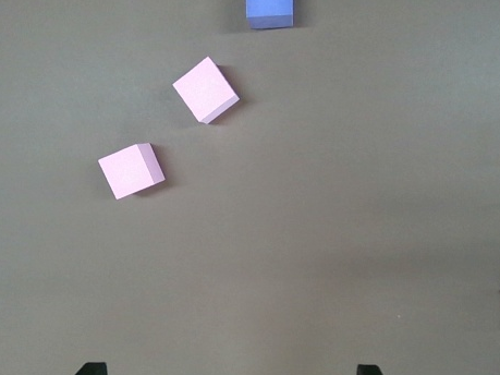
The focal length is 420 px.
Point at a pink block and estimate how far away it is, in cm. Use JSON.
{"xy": [207, 94], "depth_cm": 55.6}
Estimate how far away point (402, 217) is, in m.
0.64
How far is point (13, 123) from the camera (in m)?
0.64
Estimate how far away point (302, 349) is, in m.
0.69
